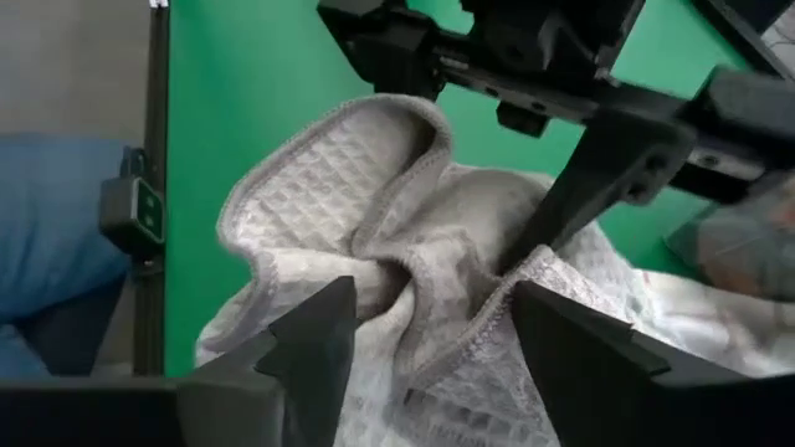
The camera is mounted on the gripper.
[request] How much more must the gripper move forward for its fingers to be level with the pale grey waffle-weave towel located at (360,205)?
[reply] 48 millimetres in the pointing direction.
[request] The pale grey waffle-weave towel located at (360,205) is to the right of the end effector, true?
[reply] No
